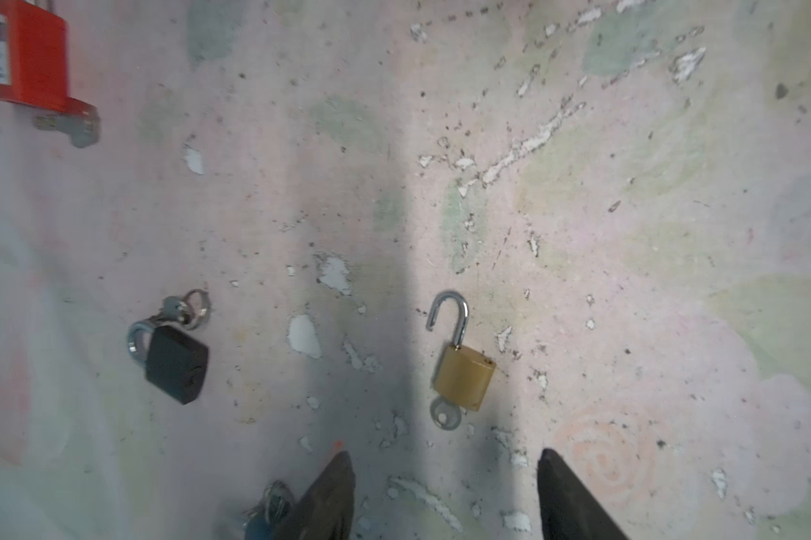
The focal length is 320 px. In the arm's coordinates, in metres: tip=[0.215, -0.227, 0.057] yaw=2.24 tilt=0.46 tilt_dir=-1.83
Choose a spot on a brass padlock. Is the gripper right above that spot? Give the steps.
Brass padlock: pixel (467, 369)
Spot straight below the gripper: (467, 403)
Offset right in the picture: about 0.001 m
Offset up in the picture: about 0.014 m
Picture right, in the arm's axes = (cos(yaw), sin(yaw)) = (cos(2.24), sin(2.24)) = (-0.620, 0.784)
Picture up, in the arm's axes = (-sin(yaw), cos(yaw)) = (-0.784, -0.620)
Move = offset right * picture right + offset up * picture up = 0.001 * (-0.620, 0.784) + 0.014 * (-0.784, -0.620) = (-0.012, -0.008) m
New position = tip + move = (0.215, -0.227) + (-0.012, -0.008) = (0.203, -0.235) m
Length of the move = sqrt((-0.012)^2 + (-0.008)^2) = 0.014 m
Lined up (within 0.02 m)? 0.014 < 0.02, so yes
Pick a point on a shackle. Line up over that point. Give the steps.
Shackle: pixel (444, 295)
Spot straight below the gripper: (467, 403)
Offset right in the picture: about -0.010 m
Offset up in the picture: about 0.040 m
Picture right, in the arm's axes = (cos(yaw), sin(yaw)) = (cos(2.24), sin(2.24)) = (-0.620, 0.784)
Picture up, in the arm's axes = (-sin(yaw), cos(yaw)) = (-0.784, -0.620)
Move = offset right * picture right + offset up * picture up = -0.010 * (-0.620, 0.784) + 0.040 * (-0.784, -0.620) = (-0.025, -0.033) m
New position = tip + move = (0.215, -0.227) + (-0.025, -0.033) = (0.190, -0.260) m
Length of the move = sqrt((-0.025)^2 + (-0.033)^2) = 0.041 m
Lined up before the move (within 0.02 m)? 0.041 >= 0.02, so no
